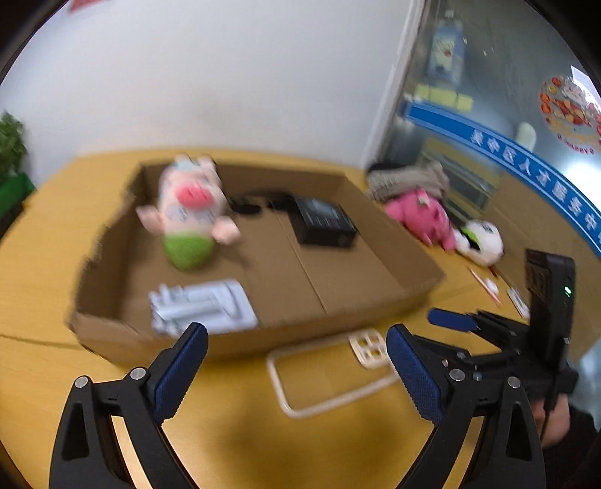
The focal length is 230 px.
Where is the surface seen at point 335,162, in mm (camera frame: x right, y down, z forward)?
(180, -472, 1034)

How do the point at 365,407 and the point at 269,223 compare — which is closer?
the point at 365,407

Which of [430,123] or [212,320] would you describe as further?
[430,123]

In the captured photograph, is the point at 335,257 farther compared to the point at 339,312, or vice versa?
the point at 335,257

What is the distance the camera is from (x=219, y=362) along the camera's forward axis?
0.214 m

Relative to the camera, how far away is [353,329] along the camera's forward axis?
277mm

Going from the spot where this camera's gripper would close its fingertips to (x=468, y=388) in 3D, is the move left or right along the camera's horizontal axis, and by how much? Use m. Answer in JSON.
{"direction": "right", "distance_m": 0.059}

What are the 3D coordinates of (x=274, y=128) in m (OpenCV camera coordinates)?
(-0.100, -0.534, 0.825)

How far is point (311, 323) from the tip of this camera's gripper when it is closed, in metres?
0.070

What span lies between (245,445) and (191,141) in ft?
3.027

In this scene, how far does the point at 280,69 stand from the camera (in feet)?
2.134

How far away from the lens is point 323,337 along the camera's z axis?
268mm

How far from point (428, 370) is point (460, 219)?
3.152 ft

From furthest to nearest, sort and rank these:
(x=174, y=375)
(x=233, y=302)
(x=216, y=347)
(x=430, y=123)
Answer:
(x=430, y=123), (x=233, y=302), (x=216, y=347), (x=174, y=375)

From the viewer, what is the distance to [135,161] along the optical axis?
0.533m

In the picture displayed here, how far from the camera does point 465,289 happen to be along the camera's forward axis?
462 mm

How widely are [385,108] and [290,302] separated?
1079 mm

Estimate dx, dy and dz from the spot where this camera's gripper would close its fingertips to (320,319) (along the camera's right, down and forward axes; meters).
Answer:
(0.019, 0.016, 0.065)

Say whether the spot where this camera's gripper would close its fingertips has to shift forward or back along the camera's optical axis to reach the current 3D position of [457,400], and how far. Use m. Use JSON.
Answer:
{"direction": "back", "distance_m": 0.079}

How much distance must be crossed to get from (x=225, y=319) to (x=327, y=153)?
3.177ft

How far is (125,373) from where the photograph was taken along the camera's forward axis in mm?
163

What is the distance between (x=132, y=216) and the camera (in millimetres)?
285

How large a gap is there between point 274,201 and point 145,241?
0.269 metres

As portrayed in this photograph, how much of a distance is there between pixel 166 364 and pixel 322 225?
12.93 inches

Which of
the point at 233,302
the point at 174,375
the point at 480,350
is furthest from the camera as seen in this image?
the point at 480,350

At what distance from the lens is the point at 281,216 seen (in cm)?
45.3

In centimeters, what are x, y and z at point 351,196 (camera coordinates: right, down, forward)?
(12.0, -14.4, 49.9)
